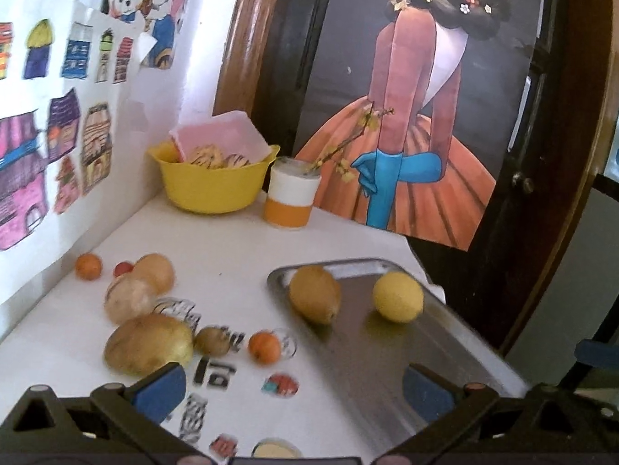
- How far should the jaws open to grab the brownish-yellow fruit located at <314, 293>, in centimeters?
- 5.4 centimeters
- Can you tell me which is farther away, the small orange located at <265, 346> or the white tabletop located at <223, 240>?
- the white tabletop
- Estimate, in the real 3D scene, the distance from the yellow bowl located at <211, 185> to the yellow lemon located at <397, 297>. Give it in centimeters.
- 31.1 centimeters
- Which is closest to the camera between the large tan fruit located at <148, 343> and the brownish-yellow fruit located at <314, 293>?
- the large tan fruit
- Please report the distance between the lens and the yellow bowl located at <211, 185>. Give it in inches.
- 19.1 inches
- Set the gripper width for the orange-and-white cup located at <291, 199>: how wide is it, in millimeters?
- 77 millimeters
